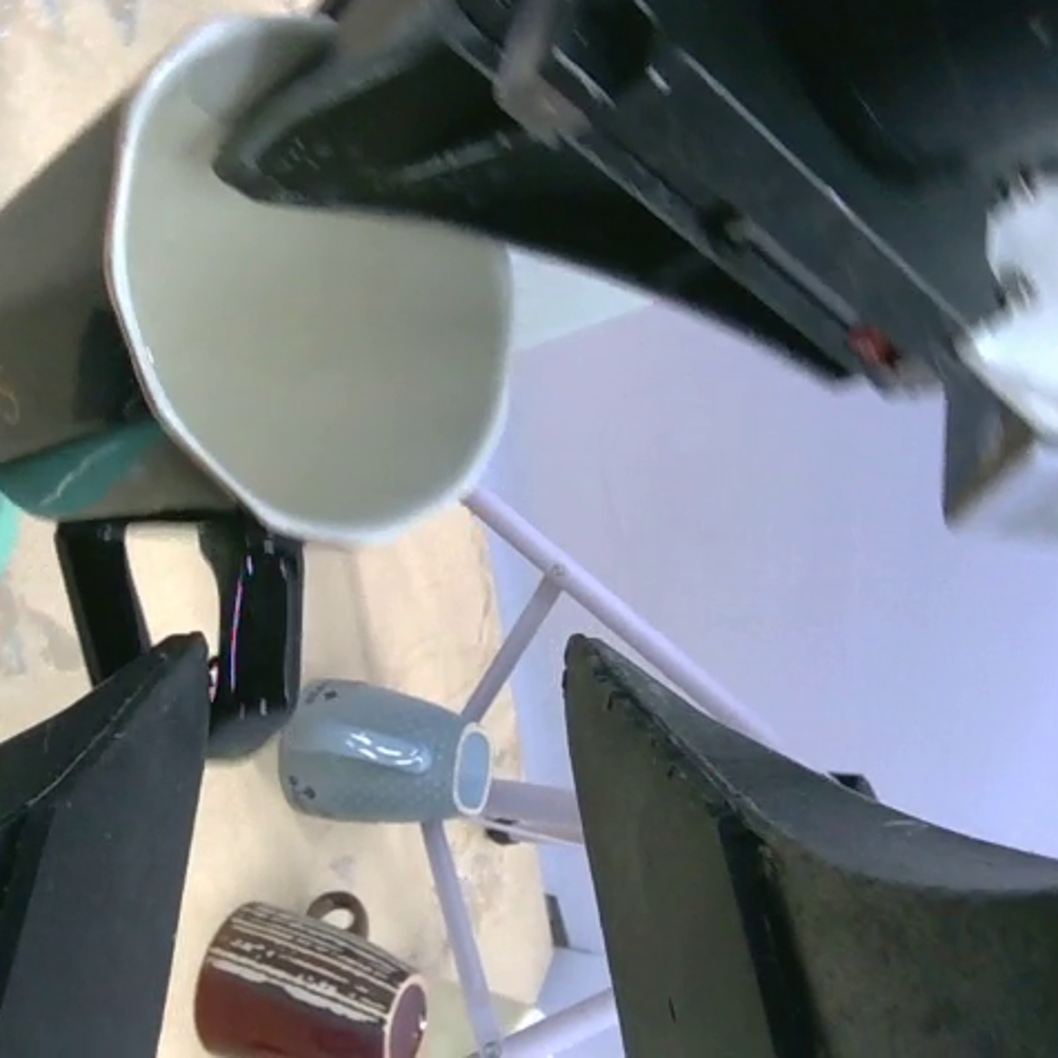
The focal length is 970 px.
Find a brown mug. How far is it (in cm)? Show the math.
Pixel: (310, 992)
Opposite edges: (201, 974), (416, 974)
Apparent size = 416 - 201 = 215 px
Actual size ~ 9.3 cm
Depth = focal length * actual size / apparent size = 970 * 9.3 / 215 = 42.0 cm
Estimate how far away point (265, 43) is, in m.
0.150
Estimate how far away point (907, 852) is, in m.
0.067
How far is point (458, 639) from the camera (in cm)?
65.0
